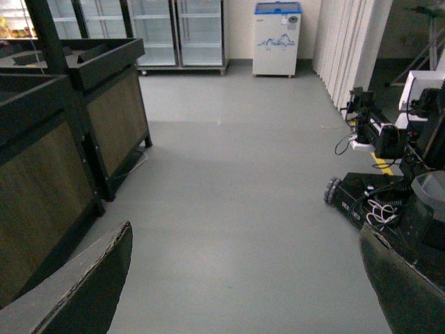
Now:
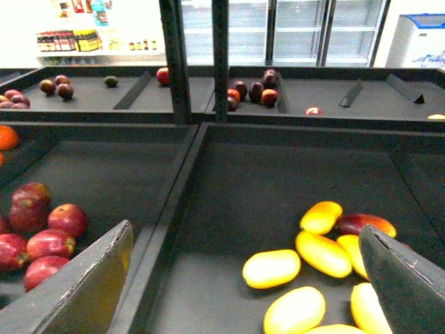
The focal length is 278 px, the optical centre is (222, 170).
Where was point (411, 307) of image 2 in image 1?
on the gripper
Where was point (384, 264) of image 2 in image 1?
on the gripper
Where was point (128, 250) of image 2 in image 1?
on the gripper
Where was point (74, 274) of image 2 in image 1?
on the gripper
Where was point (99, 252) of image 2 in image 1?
on the gripper
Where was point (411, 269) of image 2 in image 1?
on the gripper
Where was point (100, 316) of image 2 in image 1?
on the gripper
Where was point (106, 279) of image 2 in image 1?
on the gripper
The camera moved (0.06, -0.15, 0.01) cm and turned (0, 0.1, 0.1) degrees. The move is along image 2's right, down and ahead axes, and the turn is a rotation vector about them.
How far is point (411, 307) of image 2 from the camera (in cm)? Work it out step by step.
Match in image 1: it moves with the camera, so can't triangulate
Estimated depth ≈ 7.6 cm
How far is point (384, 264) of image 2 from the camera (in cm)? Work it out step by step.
Match in image 1: it moves with the camera, so can't triangulate
Estimated depth ≈ 8.6 cm
